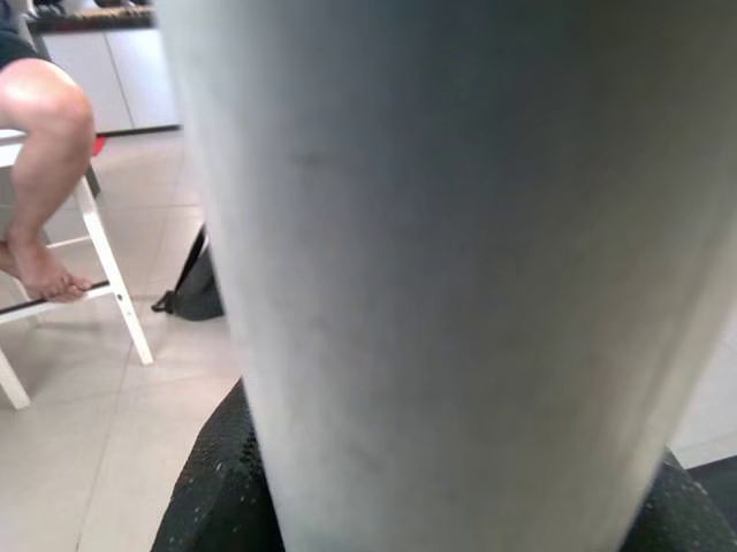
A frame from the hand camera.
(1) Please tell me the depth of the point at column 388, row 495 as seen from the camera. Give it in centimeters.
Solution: 6.1
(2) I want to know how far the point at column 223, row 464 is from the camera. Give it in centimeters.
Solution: 6.4
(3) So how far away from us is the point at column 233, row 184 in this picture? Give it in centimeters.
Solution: 5.1
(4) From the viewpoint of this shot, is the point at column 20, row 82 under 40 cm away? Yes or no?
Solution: No.
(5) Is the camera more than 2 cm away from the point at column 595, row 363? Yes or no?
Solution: Yes.
